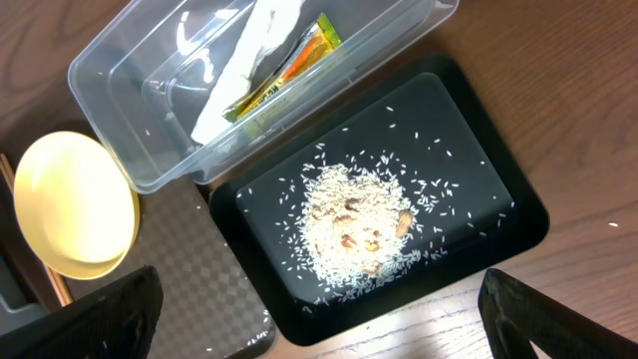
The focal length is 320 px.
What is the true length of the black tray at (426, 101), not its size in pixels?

284 mm

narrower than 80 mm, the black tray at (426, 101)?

no

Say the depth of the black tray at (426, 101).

305 mm

